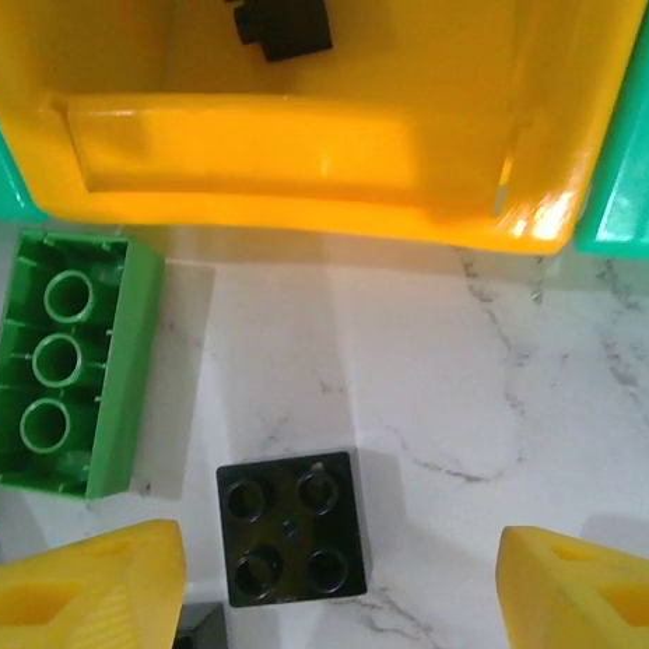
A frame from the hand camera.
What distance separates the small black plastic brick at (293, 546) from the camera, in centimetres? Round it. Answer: 12 cm
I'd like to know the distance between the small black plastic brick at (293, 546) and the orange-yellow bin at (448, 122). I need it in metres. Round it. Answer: 0.09 m
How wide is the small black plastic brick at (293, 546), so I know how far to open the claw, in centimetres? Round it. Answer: 3 cm
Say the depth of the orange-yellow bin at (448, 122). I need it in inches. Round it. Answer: 4 in
